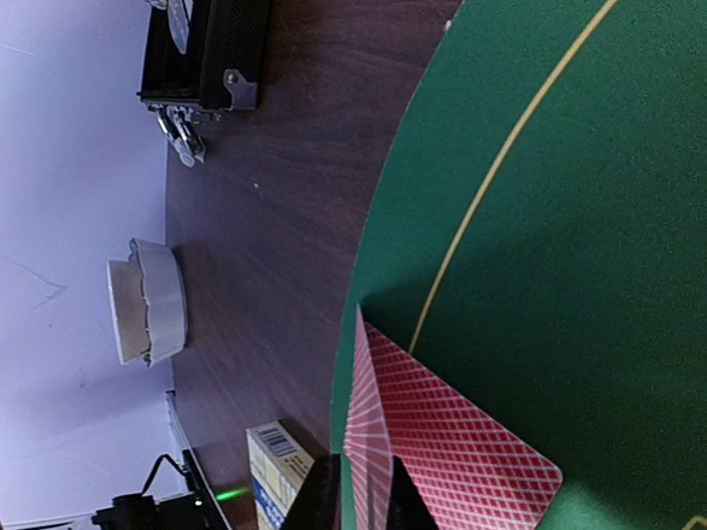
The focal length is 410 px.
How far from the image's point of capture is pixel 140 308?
0.36 m

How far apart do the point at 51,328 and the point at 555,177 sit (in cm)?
61.5

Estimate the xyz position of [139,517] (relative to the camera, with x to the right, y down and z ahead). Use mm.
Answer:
(-259, 309, 385)

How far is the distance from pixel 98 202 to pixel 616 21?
0.54 metres

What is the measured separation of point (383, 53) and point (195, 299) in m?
0.29

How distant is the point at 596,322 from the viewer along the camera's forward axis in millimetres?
77

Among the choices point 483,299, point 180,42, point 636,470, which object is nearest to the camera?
point 636,470

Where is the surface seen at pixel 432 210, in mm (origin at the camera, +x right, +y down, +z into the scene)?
(23, -15, 114)

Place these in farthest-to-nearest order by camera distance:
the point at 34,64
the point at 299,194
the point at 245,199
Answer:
1. the point at 34,64
2. the point at 245,199
3. the point at 299,194

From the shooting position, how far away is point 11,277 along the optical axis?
40.6 cm

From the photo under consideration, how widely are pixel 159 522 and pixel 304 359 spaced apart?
416 mm

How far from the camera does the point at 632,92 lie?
0.210 feet

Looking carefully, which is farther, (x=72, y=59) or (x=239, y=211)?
(x=72, y=59)

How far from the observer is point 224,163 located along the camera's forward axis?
0.848 ft

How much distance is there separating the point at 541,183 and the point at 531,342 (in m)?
0.04

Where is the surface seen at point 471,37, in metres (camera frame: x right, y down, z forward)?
(0.032, -0.060, 0.094)

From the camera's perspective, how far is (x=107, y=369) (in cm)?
53.6

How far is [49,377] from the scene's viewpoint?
0.48 meters

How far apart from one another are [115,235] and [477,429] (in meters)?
0.52

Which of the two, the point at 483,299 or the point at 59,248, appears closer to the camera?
the point at 483,299

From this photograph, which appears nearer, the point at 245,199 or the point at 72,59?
the point at 245,199

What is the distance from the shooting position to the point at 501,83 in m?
0.09

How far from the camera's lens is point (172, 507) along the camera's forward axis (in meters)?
0.42
